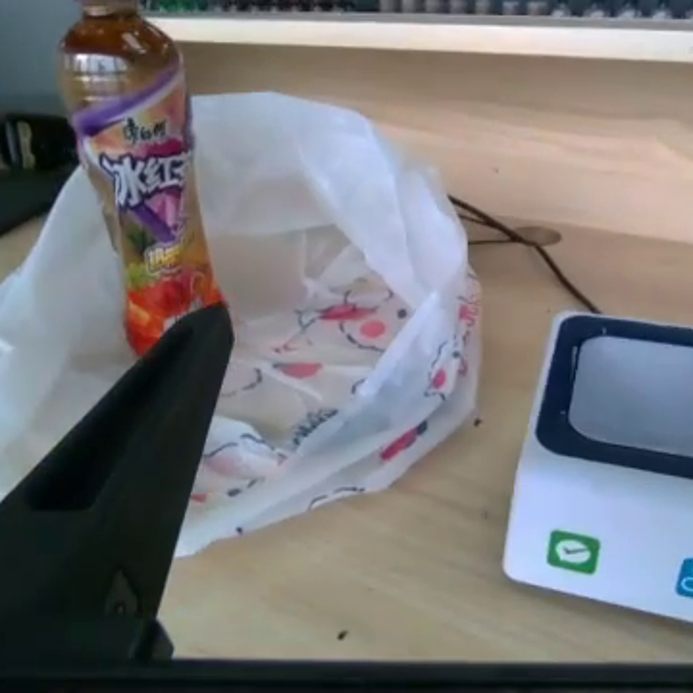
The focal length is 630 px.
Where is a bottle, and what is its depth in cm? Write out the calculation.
Location: (122, 70)
Endpoints: (92, 182), (192, 155)
Span in pixels = sqrt((192 - 92)^2 + (182 - 155)^2) = 104 px
Physical span ≈ 5.6 cm
Distance from the camera = focal length * physical span / span in pixels = 630 * 5.6 / 104 = 33.9 cm
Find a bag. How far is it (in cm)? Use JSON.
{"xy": [324, 422], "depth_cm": 33.4}
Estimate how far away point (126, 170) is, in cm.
34.3
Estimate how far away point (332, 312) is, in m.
0.459
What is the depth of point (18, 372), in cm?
32.0
